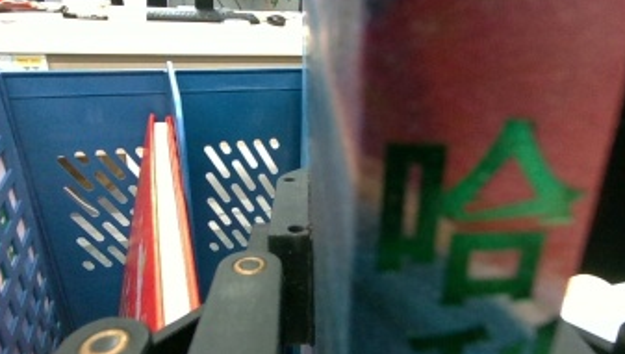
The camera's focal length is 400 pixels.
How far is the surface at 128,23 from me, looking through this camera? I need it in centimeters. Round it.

roughly 132 cm

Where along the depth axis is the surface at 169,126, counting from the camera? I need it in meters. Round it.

roughly 0.22 m

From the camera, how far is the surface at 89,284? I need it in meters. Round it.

roughly 0.27 m

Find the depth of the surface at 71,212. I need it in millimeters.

roughly 244 mm

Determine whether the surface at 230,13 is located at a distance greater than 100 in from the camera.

no

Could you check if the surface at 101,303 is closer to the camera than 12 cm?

no

